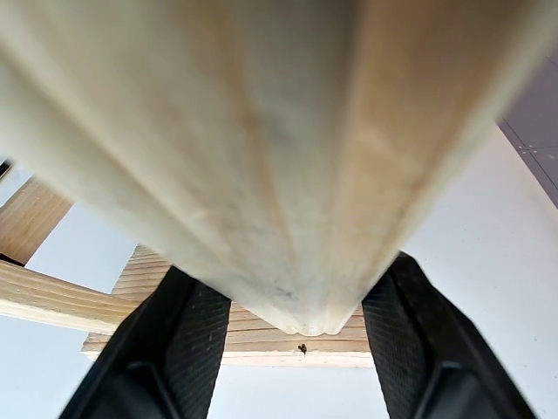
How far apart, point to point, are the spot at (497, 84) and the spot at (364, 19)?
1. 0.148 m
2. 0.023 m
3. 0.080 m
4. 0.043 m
2. 0.023 m
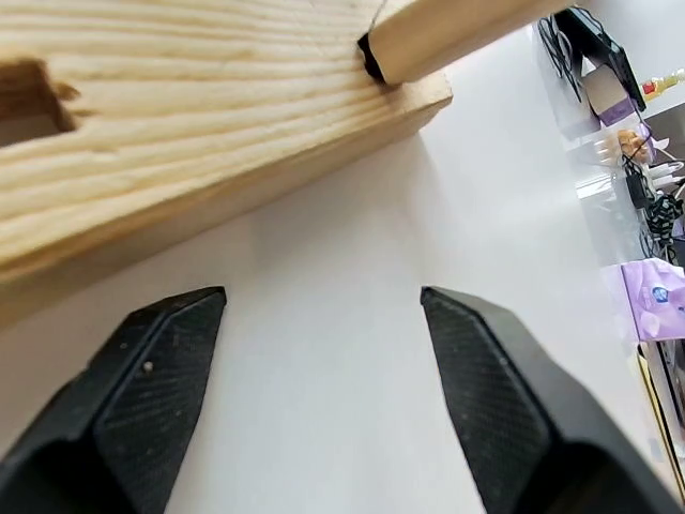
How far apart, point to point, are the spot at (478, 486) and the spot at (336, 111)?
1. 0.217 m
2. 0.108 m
2. 0.108 m
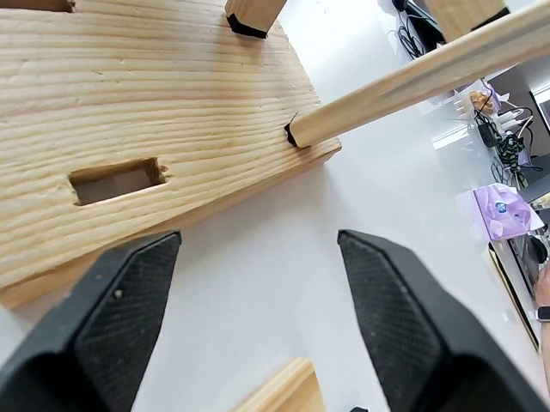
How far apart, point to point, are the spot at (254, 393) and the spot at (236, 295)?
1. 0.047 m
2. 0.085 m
1. 0.047 m
